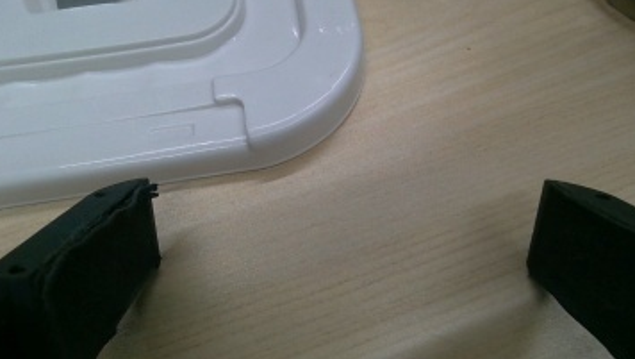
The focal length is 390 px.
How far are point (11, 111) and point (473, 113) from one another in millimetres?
136

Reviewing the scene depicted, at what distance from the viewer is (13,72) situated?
111mm

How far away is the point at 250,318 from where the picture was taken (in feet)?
0.30

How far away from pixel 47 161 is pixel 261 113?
0.187 ft

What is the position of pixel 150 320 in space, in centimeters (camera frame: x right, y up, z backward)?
(-4.0, -3.4, -9.2)

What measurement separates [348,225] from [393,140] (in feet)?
0.10

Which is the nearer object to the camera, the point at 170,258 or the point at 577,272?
the point at 577,272

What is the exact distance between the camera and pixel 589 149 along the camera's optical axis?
0.12 meters

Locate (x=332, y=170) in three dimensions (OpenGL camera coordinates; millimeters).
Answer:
(4, 3, -110)

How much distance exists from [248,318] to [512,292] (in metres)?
0.07

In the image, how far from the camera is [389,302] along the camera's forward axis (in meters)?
0.10

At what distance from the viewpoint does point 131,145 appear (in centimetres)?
10.0

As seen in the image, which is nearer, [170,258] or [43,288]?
[43,288]

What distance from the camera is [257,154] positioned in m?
0.10

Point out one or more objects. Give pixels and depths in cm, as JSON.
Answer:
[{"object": "lid", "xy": [145, 95], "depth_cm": 10.9}]

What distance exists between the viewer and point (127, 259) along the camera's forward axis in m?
0.07

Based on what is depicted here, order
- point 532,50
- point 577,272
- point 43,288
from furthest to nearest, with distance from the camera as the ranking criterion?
point 532,50, point 577,272, point 43,288

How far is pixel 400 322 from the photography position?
0.09m
